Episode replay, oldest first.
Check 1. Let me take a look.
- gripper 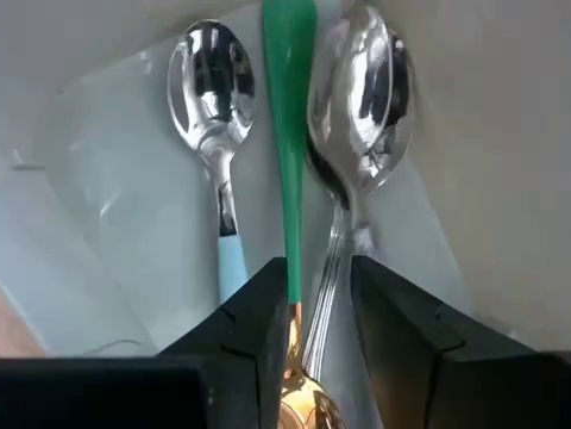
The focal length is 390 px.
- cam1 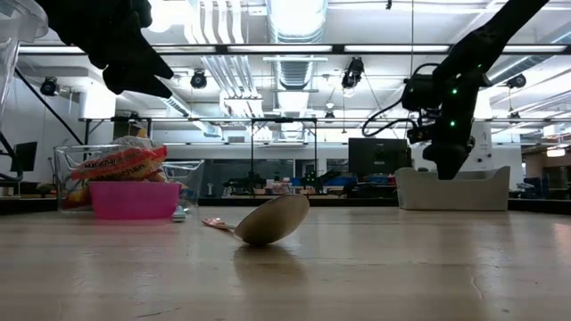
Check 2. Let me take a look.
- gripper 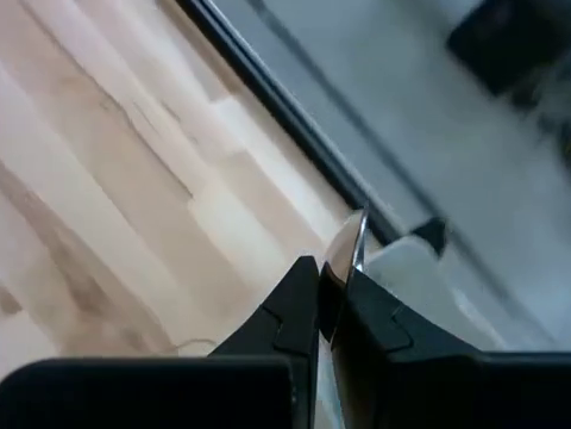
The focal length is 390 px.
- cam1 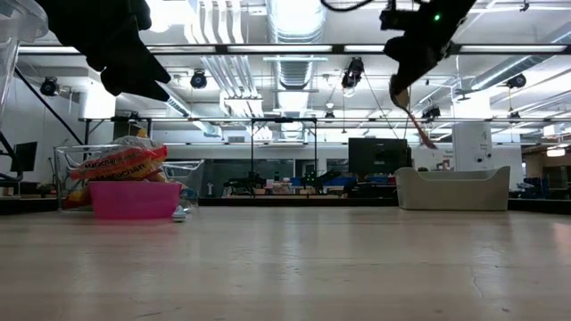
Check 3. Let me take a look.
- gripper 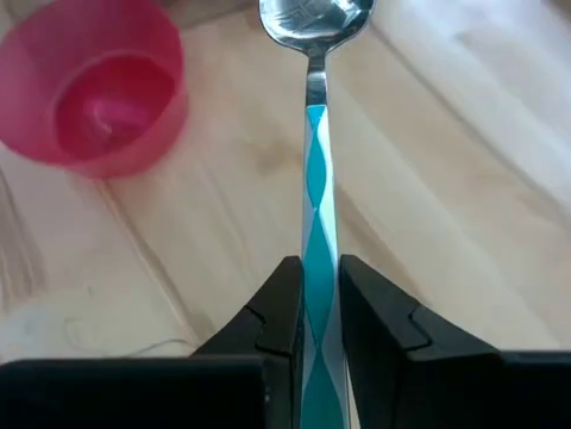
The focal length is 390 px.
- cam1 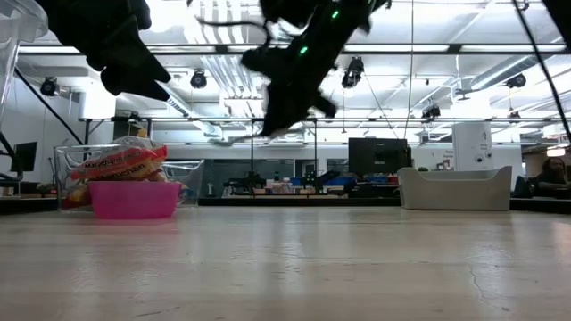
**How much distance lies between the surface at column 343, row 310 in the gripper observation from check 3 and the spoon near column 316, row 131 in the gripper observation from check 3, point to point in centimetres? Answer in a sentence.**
The distance of the surface at column 343, row 310 in the gripper observation from check 3 from the spoon near column 316, row 131 in the gripper observation from check 3 is about 5.2 cm.

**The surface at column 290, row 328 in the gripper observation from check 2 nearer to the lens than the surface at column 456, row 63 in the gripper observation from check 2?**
Yes

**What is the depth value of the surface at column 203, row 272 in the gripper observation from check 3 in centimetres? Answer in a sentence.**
Along the camera's viewing axis, the surface at column 203, row 272 in the gripper observation from check 3 is 23.2 cm out.

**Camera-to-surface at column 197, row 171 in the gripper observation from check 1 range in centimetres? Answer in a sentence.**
From where the picture was taken, the surface at column 197, row 171 in the gripper observation from check 1 is about 14.1 cm away.

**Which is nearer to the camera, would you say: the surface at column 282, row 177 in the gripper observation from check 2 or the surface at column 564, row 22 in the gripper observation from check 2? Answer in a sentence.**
Of the surface at column 282, row 177 in the gripper observation from check 2 and the surface at column 564, row 22 in the gripper observation from check 2, the lower depth value goes to the surface at column 282, row 177 in the gripper observation from check 2.

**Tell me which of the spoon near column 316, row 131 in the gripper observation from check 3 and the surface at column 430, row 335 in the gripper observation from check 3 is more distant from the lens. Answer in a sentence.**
Seen from the camera, of the spoon near column 316, row 131 in the gripper observation from check 3 and the surface at column 430, row 335 in the gripper observation from check 3 the further one is the spoon near column 316, row 131 in the gripper observation from check 3.

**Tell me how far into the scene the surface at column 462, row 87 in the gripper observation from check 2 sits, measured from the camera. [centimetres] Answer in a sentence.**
The depth at the surface at column 462, row 87 in the gripper observation from check 2 is 237.5 cm.

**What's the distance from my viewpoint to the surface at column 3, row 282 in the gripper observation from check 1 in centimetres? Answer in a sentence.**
Seen from the camera, the surface at column 3, row 282 in the gripper observation from check 1 lies at a depth of 12.8 cm.

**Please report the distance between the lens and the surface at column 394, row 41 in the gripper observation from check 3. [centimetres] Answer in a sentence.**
The z-distance from the camera to the surface at column 394, row 41 in the gripper observation from check 3 is 27.2 cm.

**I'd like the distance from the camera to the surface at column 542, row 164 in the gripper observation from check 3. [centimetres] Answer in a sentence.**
The photo places the surface at column 542, row 164 in the gripper observation from check 3 at a depth of 23.9 cm.

